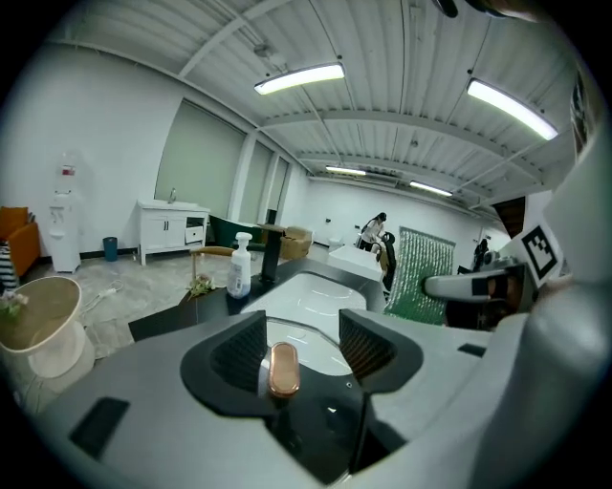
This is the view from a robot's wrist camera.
Query: Please report how much more distance separates the camera from point [420, 196] than from point [369, 340]. Use metres. Reply in plain English.
Result: Around 3.71m deeper.
Query: Which is closest to the camera between point [350, 119] and point [346, 204]? Reply in plain English.
Result: Point [350, 119] is closest.
Query: Could you estimate how far point [396, 120] is from the camera? Use metres. Reply in plain English.
Result: Close to 1.55m.
Query: Depth reading at point [340, 355]? Use metres. Reply in plain English.
Result: 0.24m or so.
Query: depth from camera for point [286, 185]
Use metres. Reply in plain English.
Result: The depth is 4.58m.
